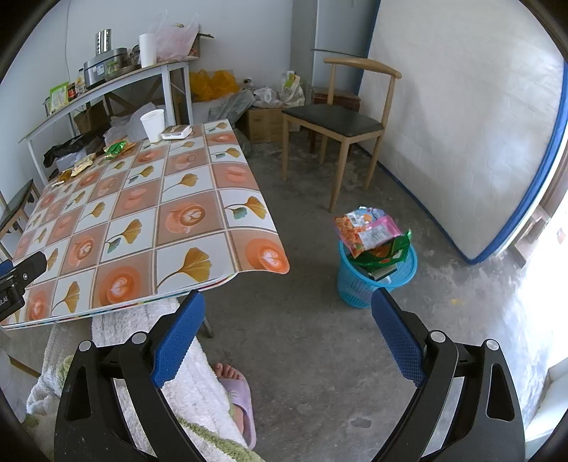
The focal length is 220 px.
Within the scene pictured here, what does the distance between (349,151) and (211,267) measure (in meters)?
1.45

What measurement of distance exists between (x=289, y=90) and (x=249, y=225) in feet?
5.63

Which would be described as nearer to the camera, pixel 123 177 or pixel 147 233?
pixel 147 233

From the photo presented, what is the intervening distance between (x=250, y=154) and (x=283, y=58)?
1.23m

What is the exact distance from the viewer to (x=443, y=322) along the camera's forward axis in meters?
0.63

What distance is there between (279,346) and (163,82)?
116.0 cm

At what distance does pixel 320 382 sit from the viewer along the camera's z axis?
52.4 cm

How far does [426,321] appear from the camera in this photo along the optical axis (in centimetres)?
64.4

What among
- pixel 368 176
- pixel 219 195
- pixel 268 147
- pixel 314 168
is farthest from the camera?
pixel 268 147

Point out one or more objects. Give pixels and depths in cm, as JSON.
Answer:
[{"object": "mattress", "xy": [461, 124], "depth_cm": 69.5}, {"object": "blue basket", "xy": [376, 273], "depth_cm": 54.8}]

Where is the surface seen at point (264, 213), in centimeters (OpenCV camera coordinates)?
(-3.8, -2.9, 32.1)

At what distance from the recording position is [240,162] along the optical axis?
0.41 m

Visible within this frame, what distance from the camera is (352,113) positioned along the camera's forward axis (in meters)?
0.92

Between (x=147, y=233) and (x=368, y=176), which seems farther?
(x=368, y=176)

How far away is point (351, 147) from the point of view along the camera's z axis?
1.41m

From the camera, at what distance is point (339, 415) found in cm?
44.9

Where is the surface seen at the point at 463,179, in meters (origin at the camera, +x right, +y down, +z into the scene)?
(0.832, -0.256, 0.776)

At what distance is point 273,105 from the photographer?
137.1 cm
